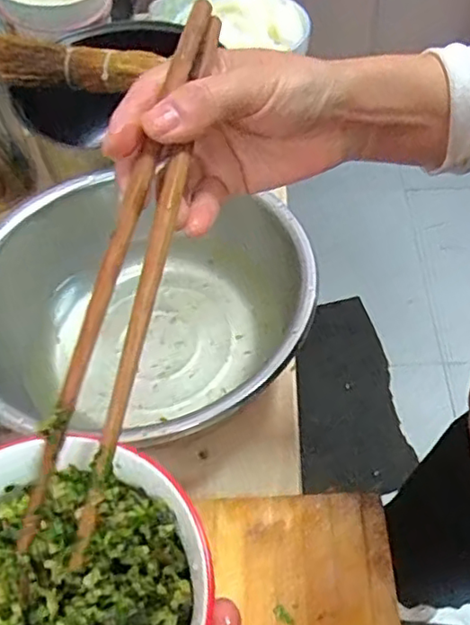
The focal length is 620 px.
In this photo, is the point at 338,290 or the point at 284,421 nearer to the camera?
the point at 284,421

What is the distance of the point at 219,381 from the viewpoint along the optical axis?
545 mm

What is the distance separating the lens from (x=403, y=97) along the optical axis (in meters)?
0.291

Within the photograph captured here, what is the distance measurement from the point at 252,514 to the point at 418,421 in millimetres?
901

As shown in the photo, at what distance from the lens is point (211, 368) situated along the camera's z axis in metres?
0.556

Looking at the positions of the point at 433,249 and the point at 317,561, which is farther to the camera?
the point at 433,249

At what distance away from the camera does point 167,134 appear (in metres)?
0.245

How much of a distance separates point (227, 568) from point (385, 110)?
330mm

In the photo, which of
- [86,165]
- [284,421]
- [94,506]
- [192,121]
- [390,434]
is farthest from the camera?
[390,434]

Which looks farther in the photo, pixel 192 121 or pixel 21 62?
pixel 21 62

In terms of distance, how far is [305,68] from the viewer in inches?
10.69

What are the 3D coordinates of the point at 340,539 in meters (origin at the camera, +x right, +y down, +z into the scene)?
(0.077, 0.164, 0.450)

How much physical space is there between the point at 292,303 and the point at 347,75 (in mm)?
308

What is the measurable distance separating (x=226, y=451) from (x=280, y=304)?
14.1 cm

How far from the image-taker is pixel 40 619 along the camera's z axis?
222 mm

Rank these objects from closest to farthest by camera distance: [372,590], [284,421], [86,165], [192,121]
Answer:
1. [192,121]
2. [372,590]
3. [284,421]
4. [86,165]

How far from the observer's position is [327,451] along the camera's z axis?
1241 mm

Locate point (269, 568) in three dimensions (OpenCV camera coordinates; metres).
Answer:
(0.025, 0.181, 0.445)

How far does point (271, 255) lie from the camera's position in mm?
580

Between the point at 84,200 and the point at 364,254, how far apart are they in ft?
3.111

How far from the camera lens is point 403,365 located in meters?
1.361

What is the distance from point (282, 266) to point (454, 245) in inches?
40.38

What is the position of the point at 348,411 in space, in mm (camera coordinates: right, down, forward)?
(241, 208, 1292)
